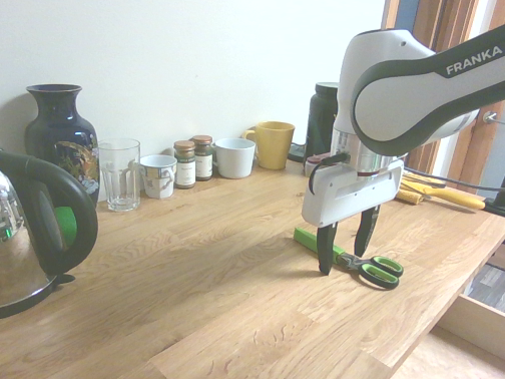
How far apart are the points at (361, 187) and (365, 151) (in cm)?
6.6
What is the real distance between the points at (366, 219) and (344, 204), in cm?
10.1
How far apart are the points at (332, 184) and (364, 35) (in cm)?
19.2
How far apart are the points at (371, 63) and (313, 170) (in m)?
0.151
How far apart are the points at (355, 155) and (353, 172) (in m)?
0.026
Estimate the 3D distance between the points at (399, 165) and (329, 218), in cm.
16.0
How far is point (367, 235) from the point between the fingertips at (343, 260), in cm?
5.8
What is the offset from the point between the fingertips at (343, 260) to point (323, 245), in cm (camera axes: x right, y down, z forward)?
-4.3, -3.0, -4.8
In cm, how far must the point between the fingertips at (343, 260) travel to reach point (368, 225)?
7.1
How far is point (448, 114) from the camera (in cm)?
36.9
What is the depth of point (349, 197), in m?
0.564
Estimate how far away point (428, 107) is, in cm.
37.4
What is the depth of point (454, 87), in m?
0.358
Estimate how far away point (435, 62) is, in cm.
36.4
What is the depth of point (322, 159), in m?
0.522
